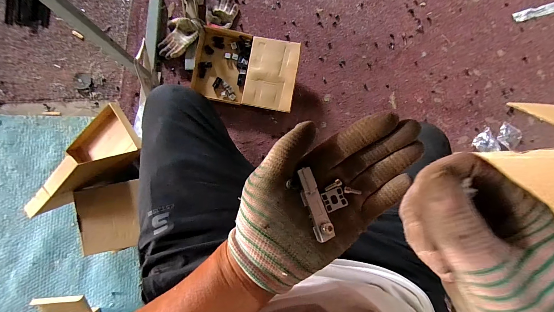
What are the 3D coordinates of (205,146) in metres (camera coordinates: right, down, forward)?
(-0.114, -0.015, 0.385)

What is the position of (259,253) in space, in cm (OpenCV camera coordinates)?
(-1.4, 7.9, 19.4)

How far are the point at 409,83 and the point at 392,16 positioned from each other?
0.28m

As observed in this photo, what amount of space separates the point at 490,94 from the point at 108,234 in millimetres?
1453

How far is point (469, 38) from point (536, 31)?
0.32m

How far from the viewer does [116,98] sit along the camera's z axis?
0.88m

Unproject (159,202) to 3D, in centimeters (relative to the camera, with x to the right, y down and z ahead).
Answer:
(-16.8, 6.7, 34.4)

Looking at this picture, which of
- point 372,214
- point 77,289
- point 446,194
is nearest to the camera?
point 446,194

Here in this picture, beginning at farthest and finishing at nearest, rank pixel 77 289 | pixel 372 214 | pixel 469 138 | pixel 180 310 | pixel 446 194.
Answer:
pixel 469 138, pixel 77 289, pixel 372 214, pixel 180 310, pixel 446 194

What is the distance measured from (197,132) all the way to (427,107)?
0.92 metres

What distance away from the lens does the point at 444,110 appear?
37.58 inches

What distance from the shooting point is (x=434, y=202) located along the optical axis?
139 mm

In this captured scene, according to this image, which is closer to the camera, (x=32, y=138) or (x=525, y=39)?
(x=32, y=138)

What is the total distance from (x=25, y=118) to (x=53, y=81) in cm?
16.7

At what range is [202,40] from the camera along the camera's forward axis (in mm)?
889

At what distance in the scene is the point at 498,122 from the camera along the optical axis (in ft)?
3.07

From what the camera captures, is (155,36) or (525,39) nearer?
(155,36)

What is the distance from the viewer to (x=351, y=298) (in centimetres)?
24.6

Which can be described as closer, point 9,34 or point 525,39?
point 9,34

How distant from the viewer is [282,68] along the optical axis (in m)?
0.87

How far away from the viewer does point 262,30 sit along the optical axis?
0.92 metres

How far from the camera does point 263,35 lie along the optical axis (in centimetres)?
92.3

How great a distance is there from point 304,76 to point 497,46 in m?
0.82
